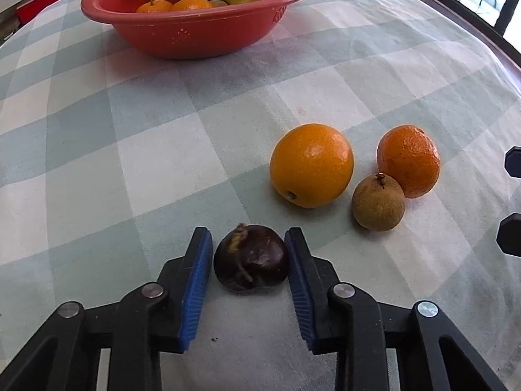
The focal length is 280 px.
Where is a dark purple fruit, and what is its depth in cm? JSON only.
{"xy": [250, 257], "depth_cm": 10.2}
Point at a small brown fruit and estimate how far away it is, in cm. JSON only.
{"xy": [377, 201], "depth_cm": 11.5}
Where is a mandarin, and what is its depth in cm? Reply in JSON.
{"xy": [409, 160], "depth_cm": 11.9}
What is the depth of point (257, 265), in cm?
10.0
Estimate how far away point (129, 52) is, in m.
0.213
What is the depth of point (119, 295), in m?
0.110
